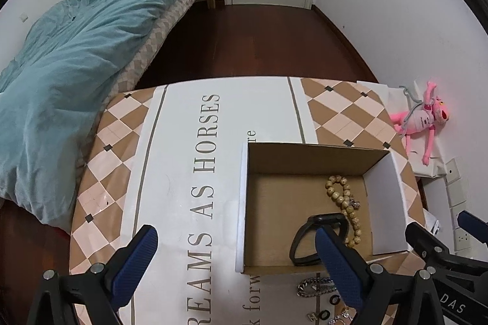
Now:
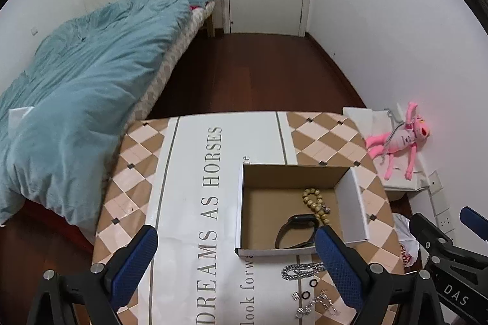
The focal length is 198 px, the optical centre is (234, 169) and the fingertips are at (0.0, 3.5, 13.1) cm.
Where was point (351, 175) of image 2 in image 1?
[392, 163]
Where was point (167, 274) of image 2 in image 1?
[150, 288]
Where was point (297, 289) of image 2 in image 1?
[314, 308]
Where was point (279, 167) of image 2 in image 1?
[295, 146]
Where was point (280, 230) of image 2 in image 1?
[297, 234]
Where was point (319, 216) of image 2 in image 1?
[347, 214]
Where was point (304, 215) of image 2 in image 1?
[331, 215]
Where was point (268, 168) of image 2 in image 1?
[281, 148]
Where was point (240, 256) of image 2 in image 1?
[244, 273]
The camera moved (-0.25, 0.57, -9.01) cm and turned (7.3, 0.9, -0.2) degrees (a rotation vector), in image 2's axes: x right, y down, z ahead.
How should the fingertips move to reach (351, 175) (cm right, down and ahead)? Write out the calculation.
In image 1: (392, 163)
Lens distortion: too large to triangulate
Depth ≈ 27.1 cm
Right of the camera ≈ 18.3 cm
Down from the camera ≈ 1.0 cm
Offset = (right, down, depth) − fingertips = (18.3, 1.0, 27.1) − (0.0, 3.5, 13.1) = (18.3, -2.5, 14.0) cm
If I closed now, would that point be between the fingertips? no
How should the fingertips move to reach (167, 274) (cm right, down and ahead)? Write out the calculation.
In image 1: (150, 288)
Lens distortion: too large to triangulate
Depth ≈ 26.3 cm
Right of the camera ≈ -10.4 cm
Down from the camera ≈ 16.2 cm
Offset = (right, down, depth) − fingertips = (-10.4, 16.2, 26.3) − (0.0, 3.5, 13.1) = (-10.4, 12.7, 13.2) cm
If I closed now, would that point be between the fingertips? no
